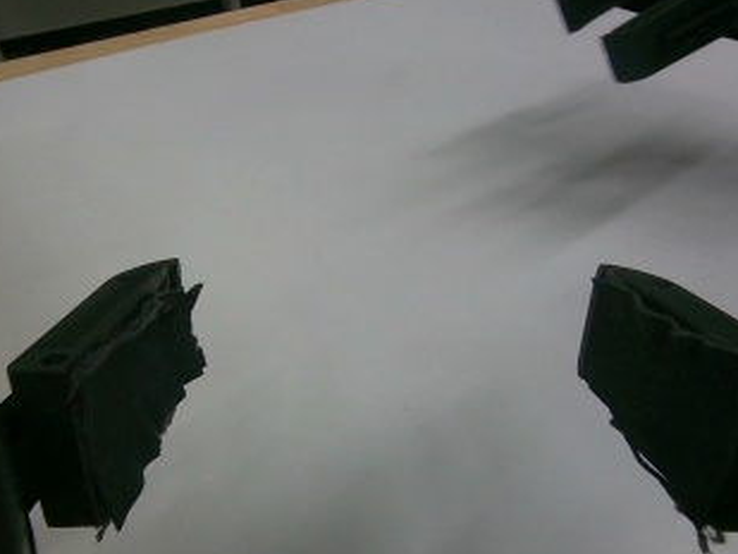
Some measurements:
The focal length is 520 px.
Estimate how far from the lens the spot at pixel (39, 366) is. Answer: about 2.5 in
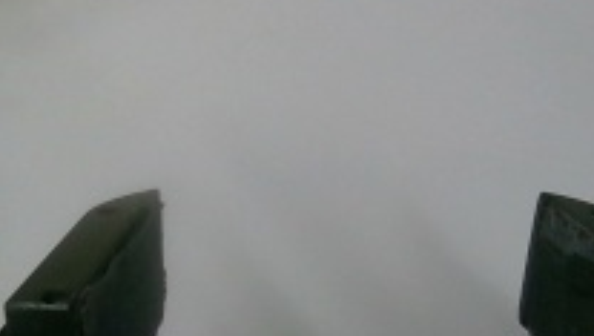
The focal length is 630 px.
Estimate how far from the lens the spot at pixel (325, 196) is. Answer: about 8.4 in
